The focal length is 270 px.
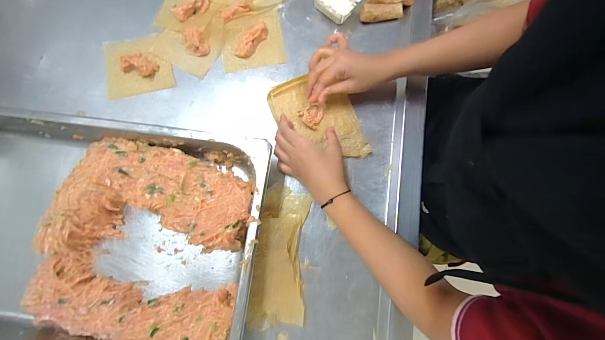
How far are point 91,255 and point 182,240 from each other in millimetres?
135

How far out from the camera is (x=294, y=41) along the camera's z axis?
49.4cm

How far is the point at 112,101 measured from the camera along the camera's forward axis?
0.471 metres

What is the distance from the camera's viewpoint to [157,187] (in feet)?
1.313

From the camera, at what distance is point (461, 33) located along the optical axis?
1.232ft

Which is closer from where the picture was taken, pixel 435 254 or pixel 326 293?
pixel 326 293

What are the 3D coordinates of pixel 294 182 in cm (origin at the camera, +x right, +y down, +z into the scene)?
(-1.4, 2.0, 43.5)

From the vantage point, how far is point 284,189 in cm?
42.9

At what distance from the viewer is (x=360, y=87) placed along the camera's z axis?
411 mm

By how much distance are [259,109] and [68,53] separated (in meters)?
0.374

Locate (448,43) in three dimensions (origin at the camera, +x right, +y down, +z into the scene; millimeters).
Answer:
(208, -180, 380)

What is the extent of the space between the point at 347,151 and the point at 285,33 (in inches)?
10.03

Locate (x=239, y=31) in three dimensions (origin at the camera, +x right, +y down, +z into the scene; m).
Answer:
(-0.115, -0.254, 0.489)

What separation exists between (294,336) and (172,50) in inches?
20.42

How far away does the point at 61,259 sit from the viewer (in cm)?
38.8

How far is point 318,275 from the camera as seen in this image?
1.334ft

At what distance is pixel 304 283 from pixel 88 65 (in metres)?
0.548

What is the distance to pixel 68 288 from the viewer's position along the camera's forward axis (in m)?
0.372

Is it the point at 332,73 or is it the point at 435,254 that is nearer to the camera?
the point at 332,73

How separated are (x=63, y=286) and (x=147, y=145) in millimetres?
225
